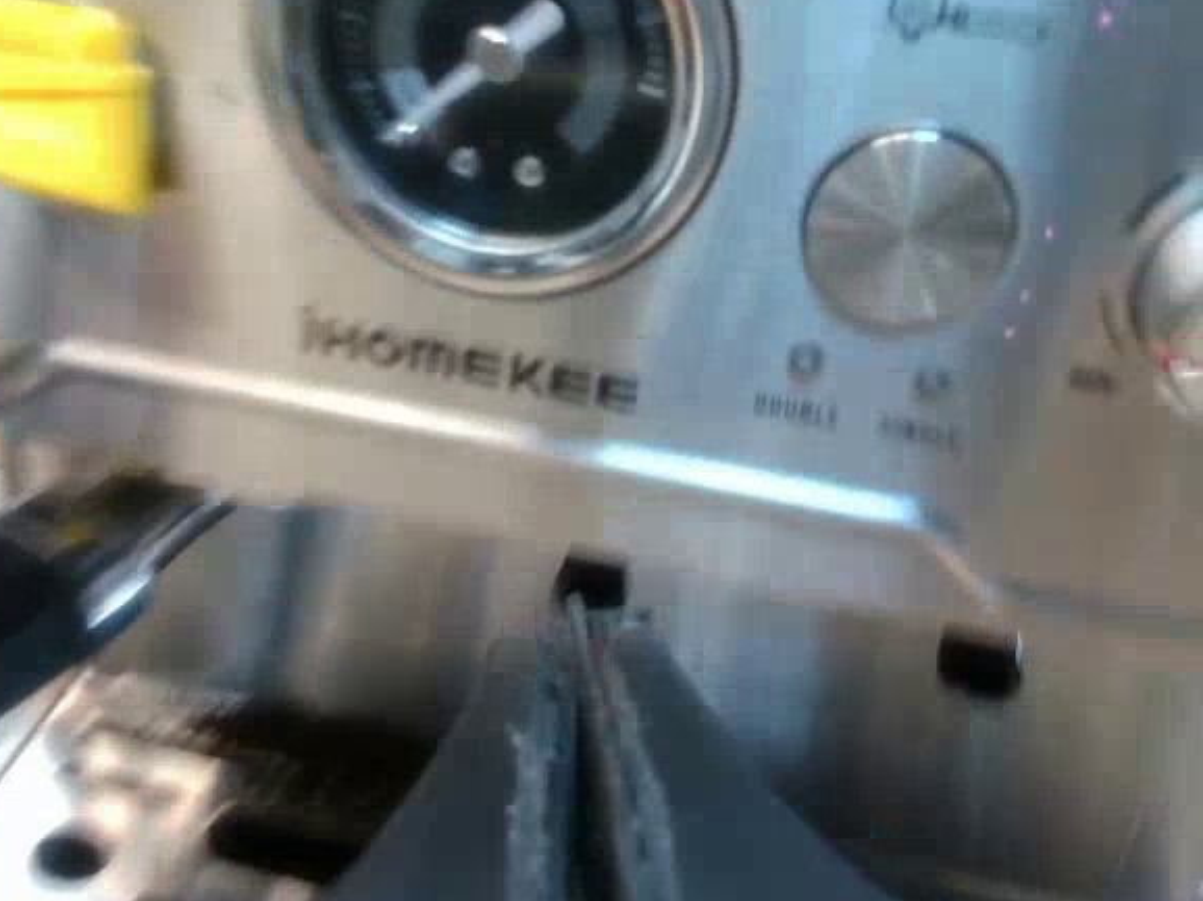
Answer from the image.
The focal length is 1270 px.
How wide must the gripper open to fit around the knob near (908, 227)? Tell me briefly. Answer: Close to 0.022 metres.
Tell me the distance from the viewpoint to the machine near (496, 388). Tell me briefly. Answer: Looks like 0.154 metres.
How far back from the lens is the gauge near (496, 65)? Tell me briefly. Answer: Looks like 0.133 metres.
